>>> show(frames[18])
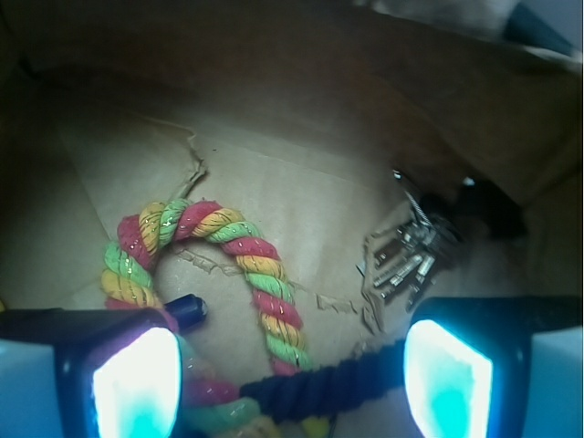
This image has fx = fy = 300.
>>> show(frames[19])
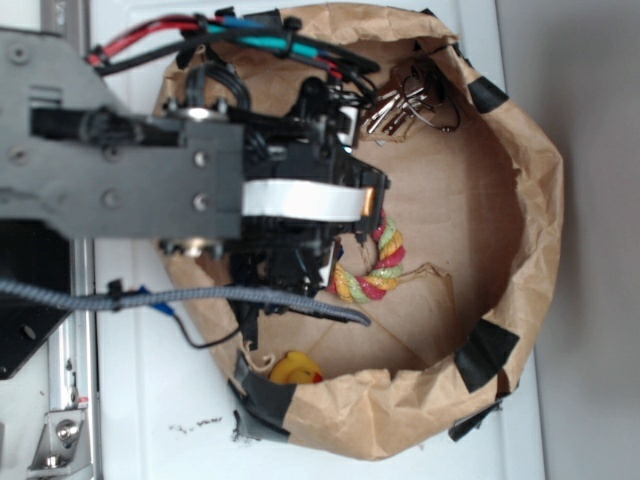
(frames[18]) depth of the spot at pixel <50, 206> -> I'd say 0.129 meters.
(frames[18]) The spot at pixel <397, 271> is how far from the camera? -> Its depth is about 0.154 meters.
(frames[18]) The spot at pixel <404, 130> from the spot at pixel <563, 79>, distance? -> They're about 0.083 meters apart.
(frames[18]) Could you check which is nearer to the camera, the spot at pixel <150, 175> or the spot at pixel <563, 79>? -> The spot at pixel <563, 79> is the nearer one.
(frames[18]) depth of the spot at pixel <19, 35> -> Approximately 0.107 meters.
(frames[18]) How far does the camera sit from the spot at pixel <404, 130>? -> Maybe 0.148 meters.
